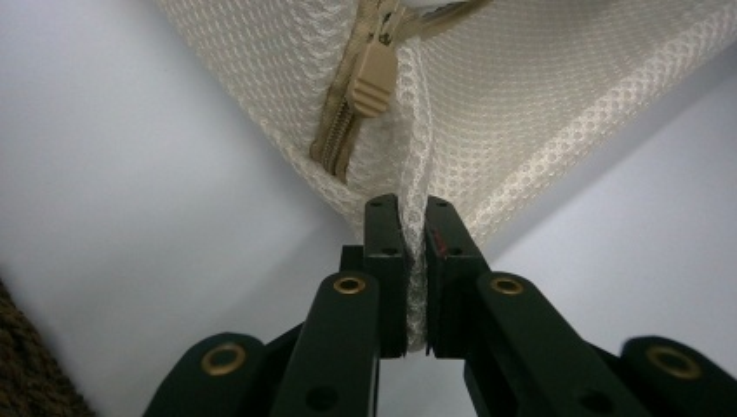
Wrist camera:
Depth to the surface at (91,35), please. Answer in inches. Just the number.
5.8
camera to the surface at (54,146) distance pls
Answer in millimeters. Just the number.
133
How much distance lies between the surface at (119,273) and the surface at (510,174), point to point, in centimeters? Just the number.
13.1
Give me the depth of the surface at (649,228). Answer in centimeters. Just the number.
14.5
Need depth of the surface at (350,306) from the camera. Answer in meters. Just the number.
0.063
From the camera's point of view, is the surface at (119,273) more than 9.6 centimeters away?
yep
